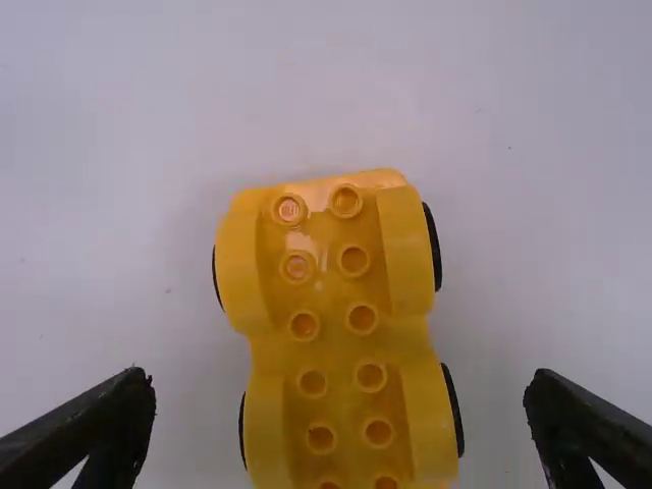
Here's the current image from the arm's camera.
How much should the hand move up or down, in its own frame, to line up with the bare yellow chassis at <338, 346>, in mm?

up 1mm

